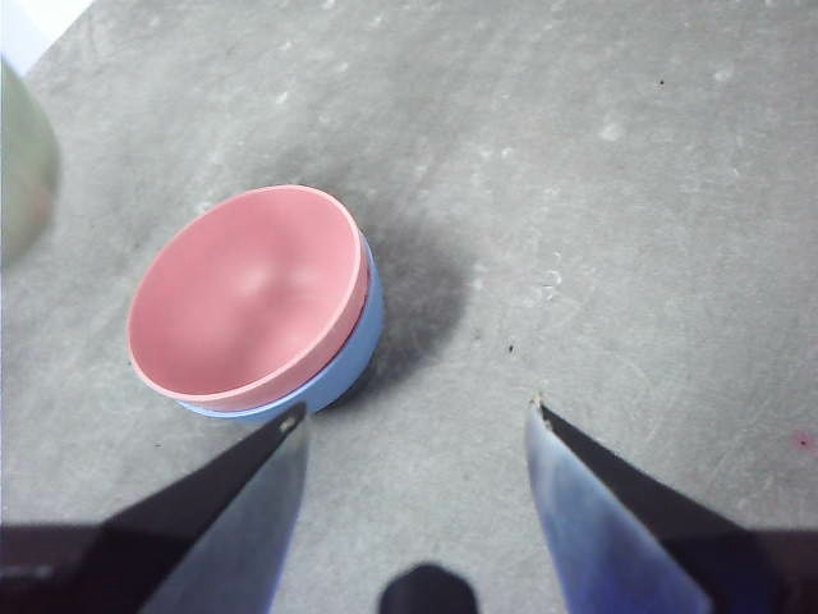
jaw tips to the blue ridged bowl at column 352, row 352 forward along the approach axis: 6.6 in
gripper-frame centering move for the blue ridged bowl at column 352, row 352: Left 1.4 in / down 2.5 in
